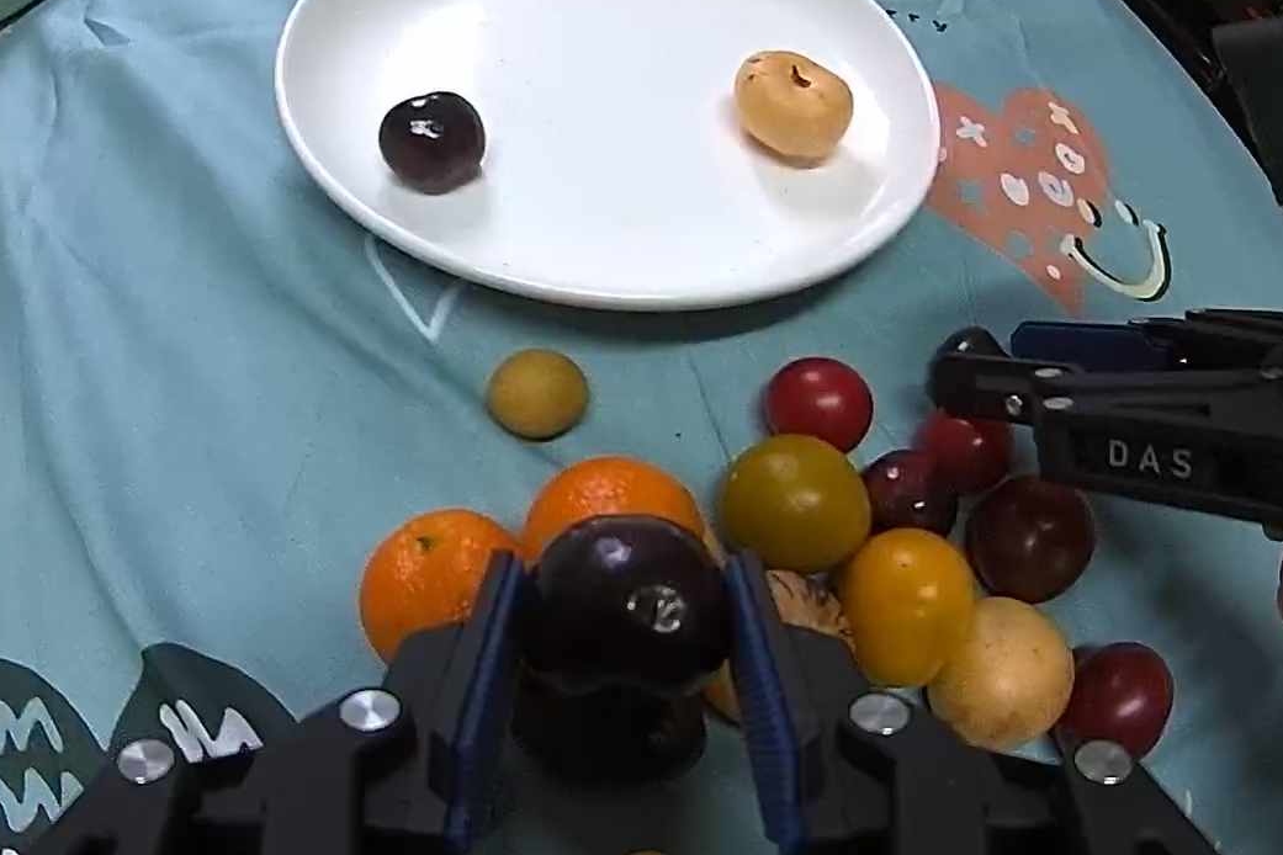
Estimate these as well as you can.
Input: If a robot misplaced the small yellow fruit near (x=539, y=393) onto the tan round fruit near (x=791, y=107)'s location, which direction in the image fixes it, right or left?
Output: Left.
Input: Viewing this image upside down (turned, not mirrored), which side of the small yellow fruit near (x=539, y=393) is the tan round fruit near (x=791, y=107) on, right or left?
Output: Left.
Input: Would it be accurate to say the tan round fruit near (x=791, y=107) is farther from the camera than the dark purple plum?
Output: Yes.
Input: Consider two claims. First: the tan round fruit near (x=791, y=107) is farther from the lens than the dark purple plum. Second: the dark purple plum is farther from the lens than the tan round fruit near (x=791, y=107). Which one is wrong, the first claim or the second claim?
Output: The second claim.
